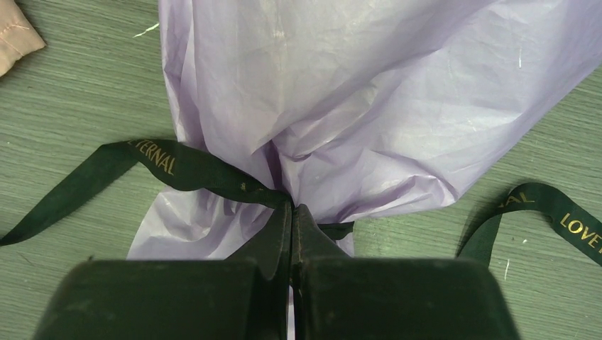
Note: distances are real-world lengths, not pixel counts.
- distance the spot at (56, 42) and the spot at (187, 41)
No need to be exact.
- 0.11 m
- Could you estimate how far the spot at (187, 41) is from the camera? No need to be exact.
- 0.17 m
- Is the spot at (125, 197) located more distant from the camera compared to the spot at (395, 181)?
- yes
